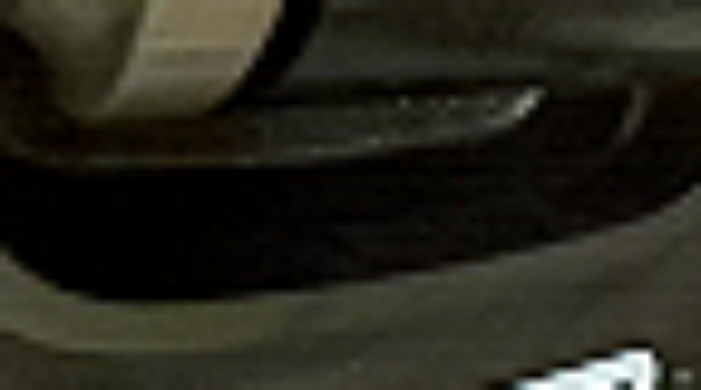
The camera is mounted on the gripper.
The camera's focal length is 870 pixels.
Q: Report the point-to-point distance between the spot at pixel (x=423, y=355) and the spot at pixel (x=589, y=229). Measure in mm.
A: 53 mm
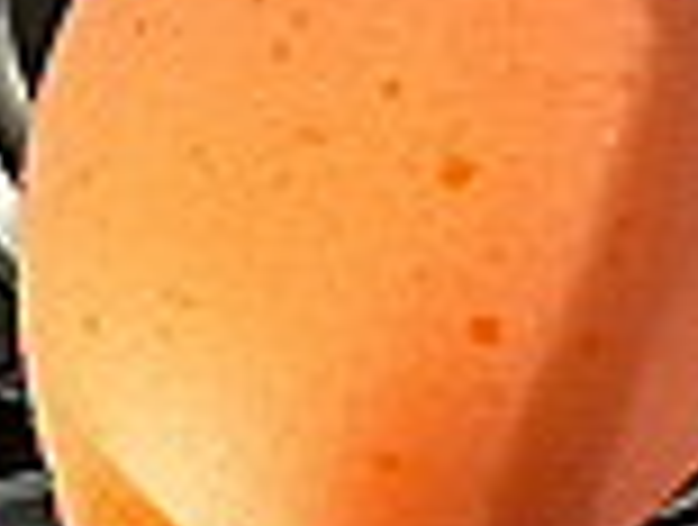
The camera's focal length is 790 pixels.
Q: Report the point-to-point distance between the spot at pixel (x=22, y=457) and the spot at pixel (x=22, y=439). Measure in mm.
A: 8 mm
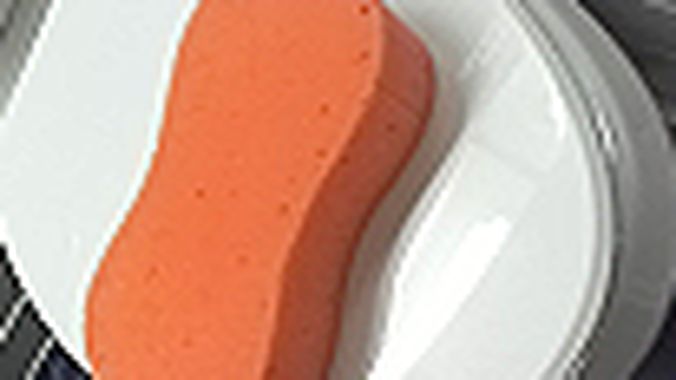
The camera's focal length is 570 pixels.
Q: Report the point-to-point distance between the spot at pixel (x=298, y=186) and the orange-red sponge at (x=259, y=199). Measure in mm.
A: 19 mm
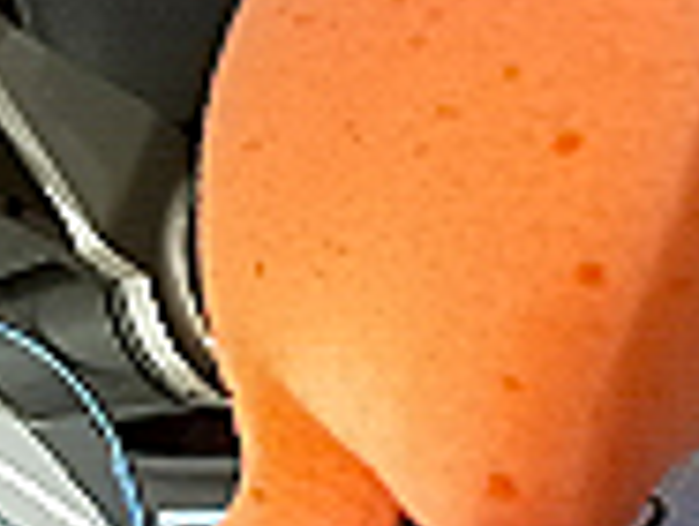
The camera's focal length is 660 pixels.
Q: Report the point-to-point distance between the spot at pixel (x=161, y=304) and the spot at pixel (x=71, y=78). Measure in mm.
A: 103 mm
